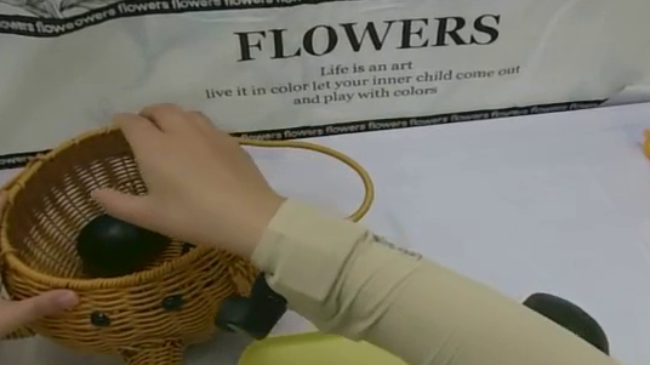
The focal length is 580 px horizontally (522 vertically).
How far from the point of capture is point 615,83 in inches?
29.26

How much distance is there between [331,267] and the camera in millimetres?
313

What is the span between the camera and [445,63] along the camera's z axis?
0.698m

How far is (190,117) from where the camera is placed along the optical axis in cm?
40.1

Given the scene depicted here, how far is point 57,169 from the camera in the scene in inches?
21.99

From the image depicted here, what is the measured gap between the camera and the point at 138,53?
0.645 m

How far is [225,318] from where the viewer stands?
14.44 inches

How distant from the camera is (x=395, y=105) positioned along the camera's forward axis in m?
0.734

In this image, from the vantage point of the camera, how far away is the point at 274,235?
1.056 ft

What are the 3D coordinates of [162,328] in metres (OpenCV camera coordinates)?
(-0.124, 0.124, 0.454)
